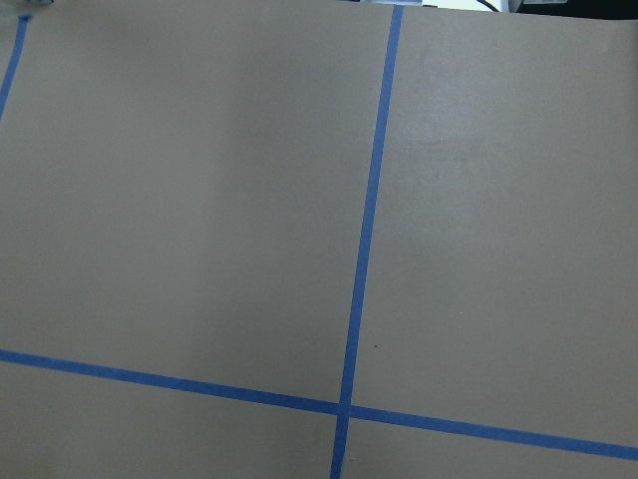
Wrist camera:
[INFO] the point at <192, 332> camera range: 41.9 cm.
[INFO] the point at <394, 151>-the point at <6, 17> closer to camera: The point at <394, 151>.
[INFO] the point at <401, 409> range from camera: 39.2 cm.
[INFO] the point at <616, 28> distance to camera: 44.9 cm.
